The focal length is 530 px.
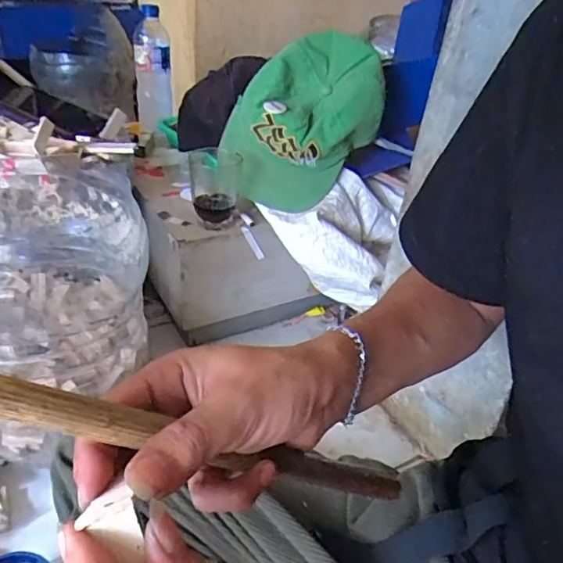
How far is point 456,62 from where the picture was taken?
1.793 feet

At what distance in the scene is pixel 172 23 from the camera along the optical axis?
3.937ft

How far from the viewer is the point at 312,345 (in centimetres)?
30.4

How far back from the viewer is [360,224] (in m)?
0.806

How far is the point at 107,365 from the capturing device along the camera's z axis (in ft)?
1.947

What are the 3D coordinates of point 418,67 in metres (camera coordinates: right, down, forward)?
(0.299, -0.466, 1.159)

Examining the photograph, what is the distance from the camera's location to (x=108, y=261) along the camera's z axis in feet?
2.325

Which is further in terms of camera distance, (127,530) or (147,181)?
(147,181)

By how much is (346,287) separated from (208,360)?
511 millimetres

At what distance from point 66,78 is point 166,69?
302 mm

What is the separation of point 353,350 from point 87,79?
3.664 ft

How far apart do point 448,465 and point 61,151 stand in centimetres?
58.9

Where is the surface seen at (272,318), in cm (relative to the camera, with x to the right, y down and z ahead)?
(-1.5, 6.2, 89.2)

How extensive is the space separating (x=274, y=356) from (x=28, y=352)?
346 millimetres

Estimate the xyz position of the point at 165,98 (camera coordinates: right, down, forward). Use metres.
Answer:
(-0.235, -0.372, 1.079)

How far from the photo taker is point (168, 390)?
0.846ft

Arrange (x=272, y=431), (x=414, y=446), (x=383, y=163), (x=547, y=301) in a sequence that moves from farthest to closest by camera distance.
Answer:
(x=383, y=163), (x=414, y=446), (x=547, y=301), (x=272, y=431)

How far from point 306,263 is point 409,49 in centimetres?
66.7

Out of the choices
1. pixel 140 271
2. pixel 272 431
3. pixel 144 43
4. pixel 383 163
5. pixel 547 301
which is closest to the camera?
pixel 272 431

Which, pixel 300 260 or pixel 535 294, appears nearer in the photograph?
pixel 535 294

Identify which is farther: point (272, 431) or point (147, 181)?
point (147, 181)

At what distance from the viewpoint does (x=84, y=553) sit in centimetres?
18.0

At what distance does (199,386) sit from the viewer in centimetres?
26.2
